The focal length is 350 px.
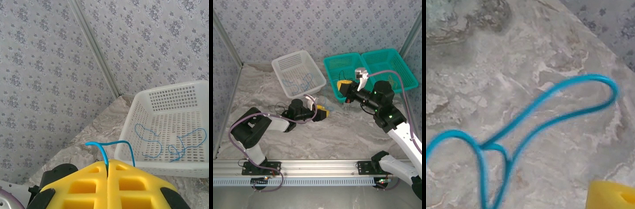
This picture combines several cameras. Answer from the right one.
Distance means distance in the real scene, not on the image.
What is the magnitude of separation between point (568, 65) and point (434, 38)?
196 mm

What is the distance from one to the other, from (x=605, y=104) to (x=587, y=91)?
0.030 metres

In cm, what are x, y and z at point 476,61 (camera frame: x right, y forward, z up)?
(-5.0, 32.1, 4.0)

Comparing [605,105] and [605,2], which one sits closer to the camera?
[605,105]

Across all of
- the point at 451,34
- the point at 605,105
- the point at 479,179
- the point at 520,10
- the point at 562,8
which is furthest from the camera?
the point at 562,8

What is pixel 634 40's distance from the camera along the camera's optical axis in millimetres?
643

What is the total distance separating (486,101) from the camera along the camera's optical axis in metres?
0.299

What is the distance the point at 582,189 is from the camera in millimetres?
320

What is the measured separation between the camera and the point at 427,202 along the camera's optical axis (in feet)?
0.685

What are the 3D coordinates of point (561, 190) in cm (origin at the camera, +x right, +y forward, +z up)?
(2.4, 30.0, -6.9)

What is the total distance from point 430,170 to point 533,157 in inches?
3.99

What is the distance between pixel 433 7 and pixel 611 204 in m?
0.287

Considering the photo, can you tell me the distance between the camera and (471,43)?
0.331m

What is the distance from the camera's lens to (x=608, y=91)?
478mm

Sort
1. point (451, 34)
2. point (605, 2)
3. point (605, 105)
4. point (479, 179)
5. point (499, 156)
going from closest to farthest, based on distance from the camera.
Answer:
point (479, 179), point (499, 156), point (451, 34), point (605, 105), point (605, 2)

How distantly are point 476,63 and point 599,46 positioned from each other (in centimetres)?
28.5

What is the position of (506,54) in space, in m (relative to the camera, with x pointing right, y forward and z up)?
(-0.025, 0.362, 0.052)

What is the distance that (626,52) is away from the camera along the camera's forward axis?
65.7cm

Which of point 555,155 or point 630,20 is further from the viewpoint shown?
point 630,20

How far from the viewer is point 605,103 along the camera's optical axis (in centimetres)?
43.2

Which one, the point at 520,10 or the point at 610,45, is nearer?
the point at 520,10

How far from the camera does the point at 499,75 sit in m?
0.333

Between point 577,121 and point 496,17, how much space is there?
145 mm
